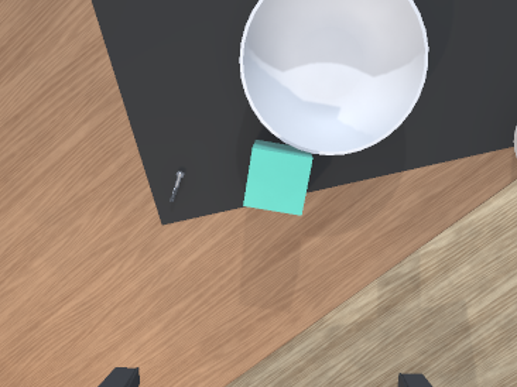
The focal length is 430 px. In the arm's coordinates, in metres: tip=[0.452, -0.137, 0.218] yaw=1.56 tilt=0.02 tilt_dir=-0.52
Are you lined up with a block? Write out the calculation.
Block: pixel (277, 178)
Where the gripper would land: (276, 189)
Error right in the image ≈ 0.001 m
Error up in the image ≈ 0.010 m
Image right, in the arm's axes = (cos(yaw), sin(yaw)) = (cos(1.56), sin(1.56)) = (0.011, 1.000)
Image up, in the arm's axes = (-sin(yaw), cos(yaw)) = (-1.000, 0.011)
Move = error right × image right + error up × image up = 0.001 × (0.011, 1.000) + 0.010 × (-1.000, 0.011) = (-0.010, 0.001) m
Goal = tip + move = (0.452, -0.137) + (-0.010, 0.001) = (0.442, -0.136) m
Distance to move = √((-0.010)² + 0.001²) = 0.010 m
Lined up (within 0.02 m)? 0.010 < 0.02, so yes
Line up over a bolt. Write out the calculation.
Bolt: pixel (177, 184)
Where the gripper would land: (276, 189)
Error right in the image ≈ -0.102 m
Error up in the image ≈ -0.009 m
Image right, in the arm's axes = (cos(yaw), sin(yaw)) = (cos(1.56), sin(1.56)) = (0.011, 1.000)
Image up, in the arm's axes = (-sin(yaw), cos(yaw)) = (-1.000, 0.011)
Move = error right × image right + error up × image up = -0.102 × (0.011, 1.000) + (-0.009) × (-1.000, 0.011) = (0.008, -0.102) m
Goal = tip + move = (0.452, -0.137) + (0.008, -0.102) = (0.460, -0.239) m
Distance to move = √(0.008² + (-0.102)²) = 0.102 m
Lined up before the move (within 0.02 m)? 0.102 ≥ 0.02, so no
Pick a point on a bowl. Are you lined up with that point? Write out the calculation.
Bowl: pixel (334, 57)
Where the gripper would land: (276, 189)
Error right in the image ≈ 0.052 m
Error up in the image ≈ 0.119 m
Image right, in the arm's axes = (cos(yaw), sin(yaw)) = (cos(1.56), sin(1.56)) = (0.011, 1.000)
Image up, in the arm's axes = (-sin(yaw), cos(yaw)) = (-1.000, 0.011)
Move = error right × image right + error up × image up = 0.052 × (0.011, 1.000) + 0.119 × (-1.000, 0.011) = (-0.118, 0.053) m
Goal = tip + move = (0.452, -0.137) + (-0.118, 0.053) = (0.334, -0.084) m
Distance to move = √((-0.118)² + 0.053²) = 0.129 m
Lined up (within 0.02 m)? 0.129 ≥ 0.02, so no
